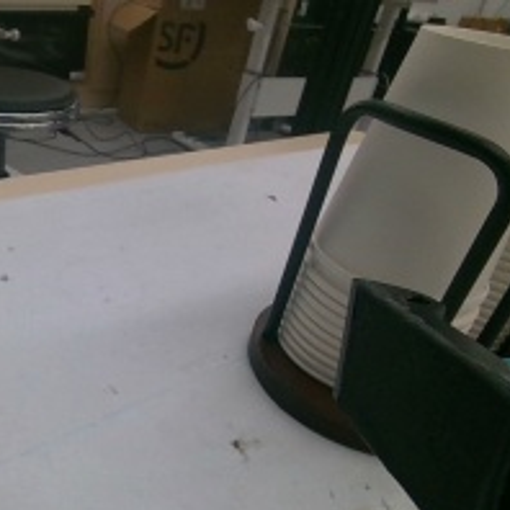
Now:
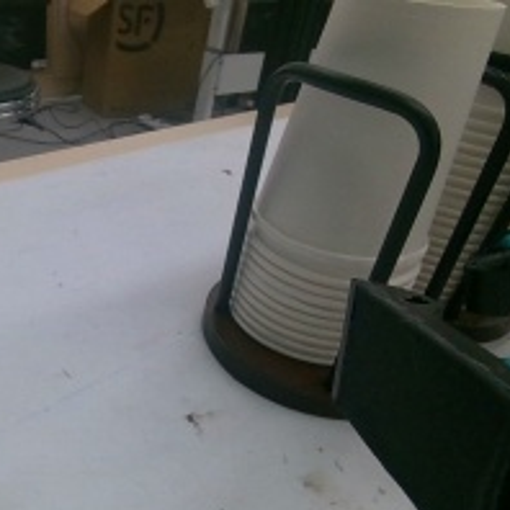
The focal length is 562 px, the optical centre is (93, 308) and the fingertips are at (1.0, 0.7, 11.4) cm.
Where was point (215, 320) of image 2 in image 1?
[262, 347]
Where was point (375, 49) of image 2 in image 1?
[453, 91]
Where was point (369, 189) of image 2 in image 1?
[437, 229]
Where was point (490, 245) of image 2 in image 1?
out of view
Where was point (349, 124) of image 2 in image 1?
[420, 164]
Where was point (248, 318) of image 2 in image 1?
[297, 347]
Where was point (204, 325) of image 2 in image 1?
[251, 352]
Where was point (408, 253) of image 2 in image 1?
[473, 296]
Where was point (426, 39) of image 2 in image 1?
[507, 85]
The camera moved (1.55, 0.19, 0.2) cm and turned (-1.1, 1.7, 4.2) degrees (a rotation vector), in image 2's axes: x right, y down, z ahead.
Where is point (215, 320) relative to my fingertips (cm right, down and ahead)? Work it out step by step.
Match in image 1: (262, 347)
Lens distortion: small
Without the rotation = (262, 347) rotated by (1.1, -1.7, -4.2) degrees = (246, 324)
Shift in x = 246 - 215 = 31 px
Pixels from centre = 246 - 93 = 153 px
Depth = (focal length · move right - pixels from centre · move ahead) / shift = (562 · 1.55 - 153 · 0.2) / 31 = (871.1 - 30.6) / 31 = 840.5 / 31 = 27.1 cm
Right of the camera = (x - centre x) · depth / focal length = (215 - 93) · 27.1 / 562 = 5.9 cm
Down from the camera = (y - centre y) · depth / focal length = (320 - 308) · 27.1 / 562 = 0.6 cm
Offset = (right, down, depth) - fingertips = (5.9, 0.6, 27.1) - (1.0, 0.7, 11.4) = (4.9, -0.1, 15.7) cm
Would closing now pinch that exact spot? no
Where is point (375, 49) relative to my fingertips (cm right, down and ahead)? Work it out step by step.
Match in image 1: (453, 91)
Lens distortion: small
Without the rotation = (453, 91) rotated by (1.1, -1.7, -4.2) degrees = (416, 58)
Shift in x = 416 - 375 = 41 px
Pixels from centre = 416 - 93 = 323 px
Depth = (focal length · move right - pixels from centre · move ahead) / shift = (562 · 1.55 - 323 · 0.2) / 41 = (871.1 - 64.6) / 41 = 806.5 / 41 = 19.7 cm
Right of the camera ≈ 10.0 cm
Down from the camera ≈ -9.2 cm
Offset = (right, down, depth) - fingertips = (10.0, -9.2, 19.7) - (1.0, 0.7, 11.4) = (9.0, -9.9, 8.3) cm
Would closing now pinch that exact spot? no
